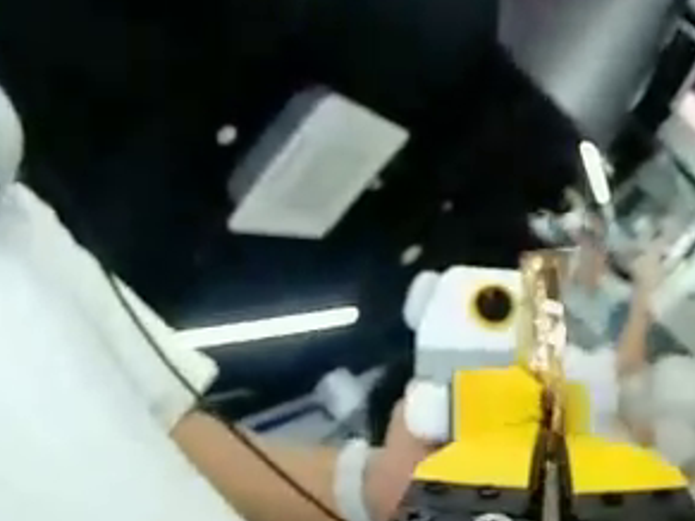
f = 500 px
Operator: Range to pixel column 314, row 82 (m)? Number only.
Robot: 2.55
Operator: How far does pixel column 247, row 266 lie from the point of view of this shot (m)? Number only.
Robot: 3.59
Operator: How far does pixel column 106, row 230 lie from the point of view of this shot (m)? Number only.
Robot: 2.55
